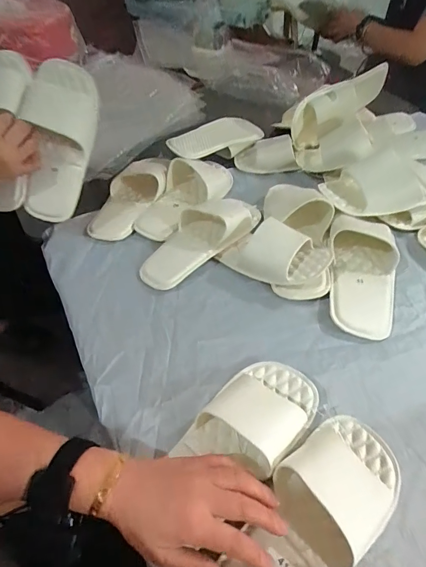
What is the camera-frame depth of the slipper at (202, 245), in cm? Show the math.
Edges: (141, 281), (247, 203)
True size across the line of sight ≈ 21.4 cm
Size in pixels = sqrt((247 - 141)^2 + (281 - 203)^2) = 132 px
Focal length ≈ 380 px
Distance = focal length * true size / size in pixels = 380 * 21.4 / 132 = 61.6 cm
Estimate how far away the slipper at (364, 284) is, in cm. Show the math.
Edges: (364, 219), (364, 338)
True size across the line of sight ≈ 18.1 cm
Size in pixels = 338 - 219 = 119 px
Distance = focal length * true size / size in pixels = 380 * 18.1 / 119 = 57.8 cm
